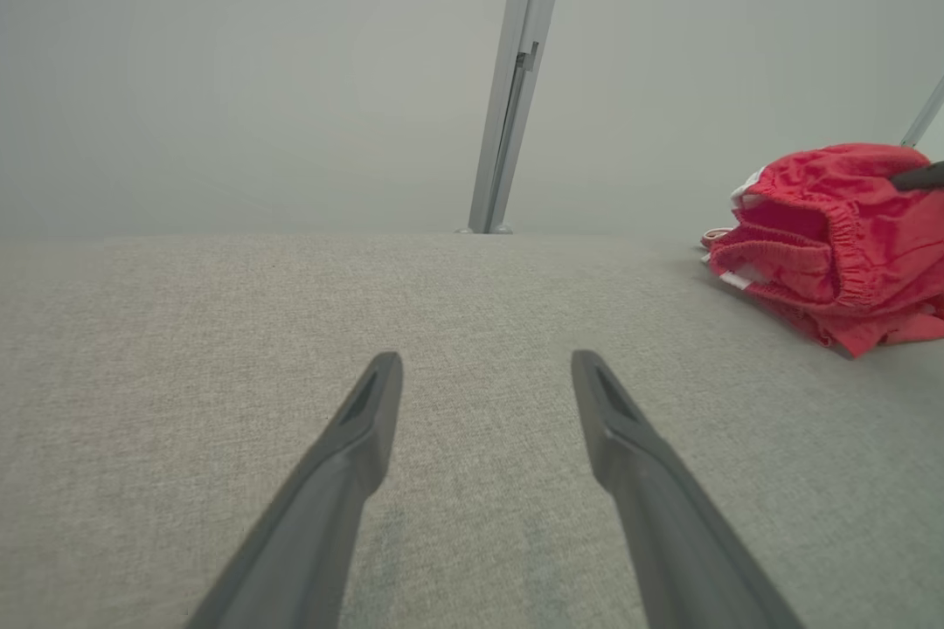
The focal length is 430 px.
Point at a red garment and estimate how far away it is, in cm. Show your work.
Pixel: (858, 256)
Endpoints: (807, 334), (923, 156)
Apparent span = √((923 - 807)² + (334 - 156)²) = 212 px
Actual span ≈ 14.3 cm
Depth = focal length · actual span / apparent span = 430 · 14.3 / 212 = 29.0 cm
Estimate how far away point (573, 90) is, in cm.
62.8
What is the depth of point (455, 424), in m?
0.177
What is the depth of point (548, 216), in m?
0.754
